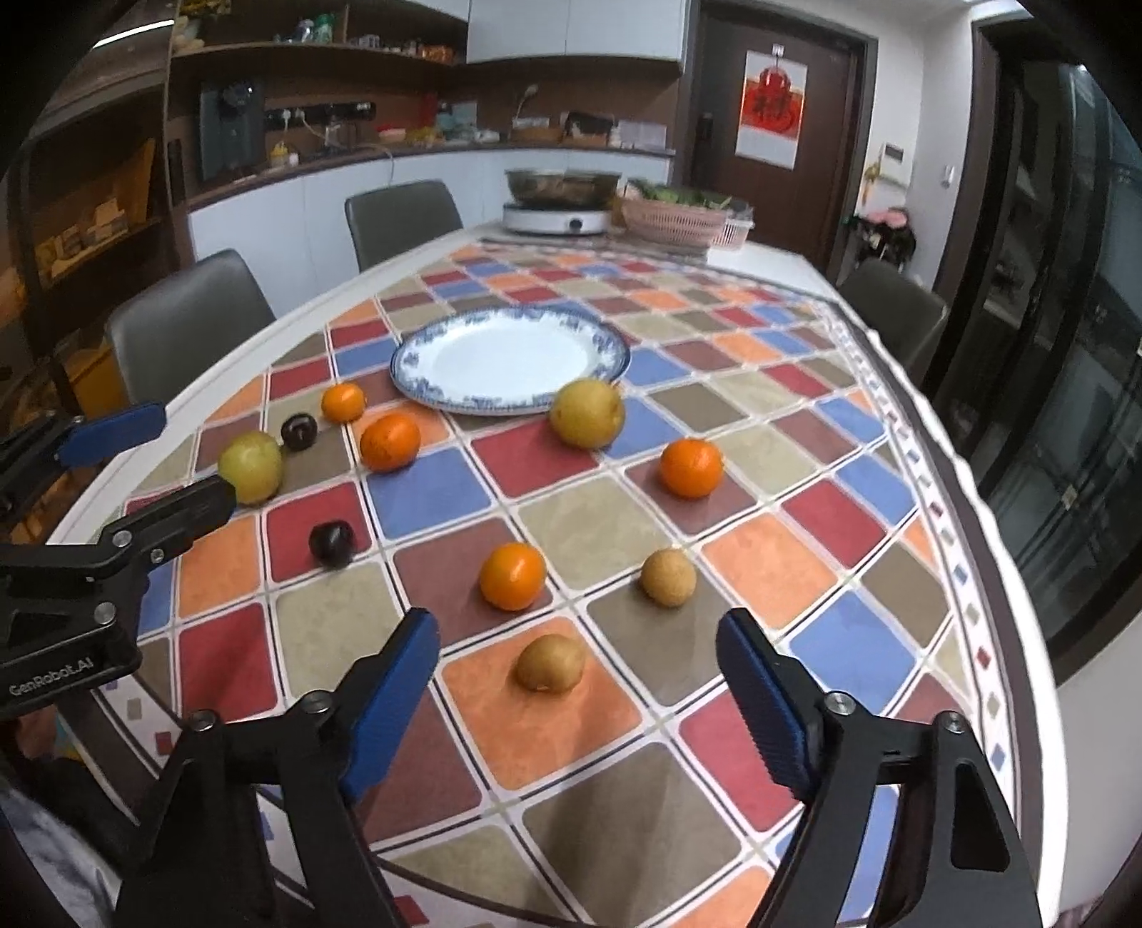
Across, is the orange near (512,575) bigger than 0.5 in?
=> yes
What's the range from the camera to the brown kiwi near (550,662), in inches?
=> about 7 in
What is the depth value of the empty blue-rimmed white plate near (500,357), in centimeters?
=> about 39 cm
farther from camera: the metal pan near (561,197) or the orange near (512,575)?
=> the metal pan
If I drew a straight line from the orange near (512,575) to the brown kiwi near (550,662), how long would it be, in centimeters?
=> about 5 cm
